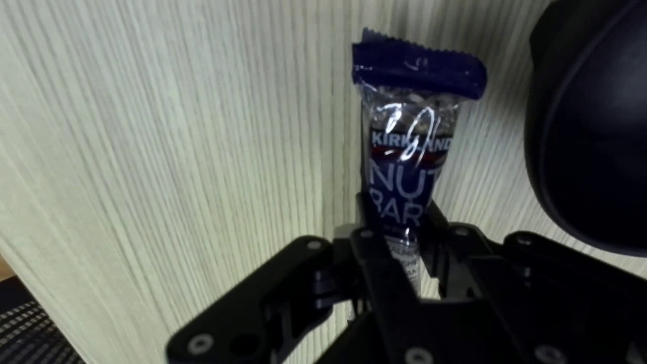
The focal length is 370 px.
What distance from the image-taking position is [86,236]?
0.831 feet

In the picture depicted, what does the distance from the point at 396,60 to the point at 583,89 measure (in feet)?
0.269

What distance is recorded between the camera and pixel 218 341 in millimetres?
81

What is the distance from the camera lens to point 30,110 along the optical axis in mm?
196

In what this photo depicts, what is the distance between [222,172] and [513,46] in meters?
0.160

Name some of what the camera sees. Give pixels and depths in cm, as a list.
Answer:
- nut bar (412,137): 13.1 cm
- bowl (596,141): 15.8 cm

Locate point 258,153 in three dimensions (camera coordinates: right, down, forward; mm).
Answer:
(-38, -13, 204)

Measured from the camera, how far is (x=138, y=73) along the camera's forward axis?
0.179 meters

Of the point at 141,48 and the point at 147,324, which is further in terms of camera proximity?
the point at 147,324

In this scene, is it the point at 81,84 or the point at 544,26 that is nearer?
the point at 544,26

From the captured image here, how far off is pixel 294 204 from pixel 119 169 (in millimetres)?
105

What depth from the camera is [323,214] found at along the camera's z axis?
0.228 metres

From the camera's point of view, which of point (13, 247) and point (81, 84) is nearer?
point (81, 84)

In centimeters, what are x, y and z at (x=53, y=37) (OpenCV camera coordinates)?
(-12.7, -6.5, 17.1)

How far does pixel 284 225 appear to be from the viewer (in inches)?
9.25

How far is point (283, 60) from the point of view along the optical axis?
0.562 ft

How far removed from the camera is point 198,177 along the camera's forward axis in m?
0.216

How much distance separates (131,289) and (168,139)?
154 mm
